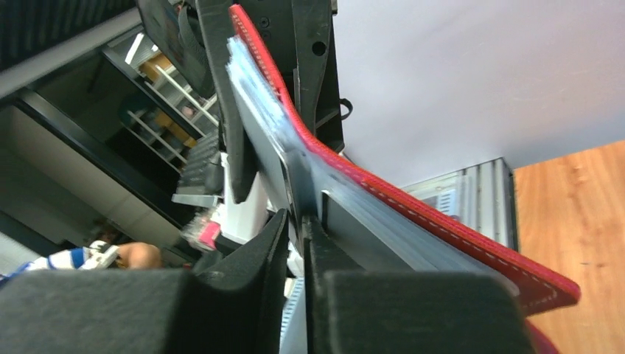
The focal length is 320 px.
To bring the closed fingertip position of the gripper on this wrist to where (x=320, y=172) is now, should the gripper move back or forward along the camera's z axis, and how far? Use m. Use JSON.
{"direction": "back", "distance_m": 0.032}

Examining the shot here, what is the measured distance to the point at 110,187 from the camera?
3.649m

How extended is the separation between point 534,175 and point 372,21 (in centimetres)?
38.7

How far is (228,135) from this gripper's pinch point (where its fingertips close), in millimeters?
52

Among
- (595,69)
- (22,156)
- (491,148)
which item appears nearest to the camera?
(595,69)

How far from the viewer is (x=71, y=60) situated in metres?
3.467

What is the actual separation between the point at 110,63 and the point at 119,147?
1079mm

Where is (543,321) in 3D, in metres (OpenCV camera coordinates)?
(0.292, 0.182, 0.391)

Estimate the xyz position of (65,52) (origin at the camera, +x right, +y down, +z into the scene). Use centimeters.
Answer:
(-267.8, -134.0, 343.7)

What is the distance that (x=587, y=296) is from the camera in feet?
1.244

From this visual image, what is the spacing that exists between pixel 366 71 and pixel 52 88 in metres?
4.244

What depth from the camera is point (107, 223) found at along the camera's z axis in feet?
12.913

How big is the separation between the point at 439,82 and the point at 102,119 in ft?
14.522

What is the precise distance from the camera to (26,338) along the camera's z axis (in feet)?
0.097

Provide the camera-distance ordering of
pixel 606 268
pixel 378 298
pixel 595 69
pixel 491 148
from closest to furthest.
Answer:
pixel 378 298
pixel 606 268
pixel 595 69
pixel 491 148

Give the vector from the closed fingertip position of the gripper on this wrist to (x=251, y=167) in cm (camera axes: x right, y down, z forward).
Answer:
(-2.4, -2.3, 1.4)

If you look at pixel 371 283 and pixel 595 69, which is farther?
pixel 595 69

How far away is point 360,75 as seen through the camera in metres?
0.614

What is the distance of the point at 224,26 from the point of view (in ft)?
0.571

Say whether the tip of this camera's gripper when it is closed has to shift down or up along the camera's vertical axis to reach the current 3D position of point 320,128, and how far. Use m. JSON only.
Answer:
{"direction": "up", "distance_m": 0.049}

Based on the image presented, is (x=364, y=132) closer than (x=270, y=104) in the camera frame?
No

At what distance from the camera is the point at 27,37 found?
9.804ft

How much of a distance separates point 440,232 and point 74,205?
4658mm

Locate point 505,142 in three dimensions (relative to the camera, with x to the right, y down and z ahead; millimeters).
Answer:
(373, -62, 599)

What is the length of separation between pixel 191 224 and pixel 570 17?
3.844 m

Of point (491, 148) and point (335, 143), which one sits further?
point (491, 148)

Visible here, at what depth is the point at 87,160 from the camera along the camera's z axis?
11.379 feet
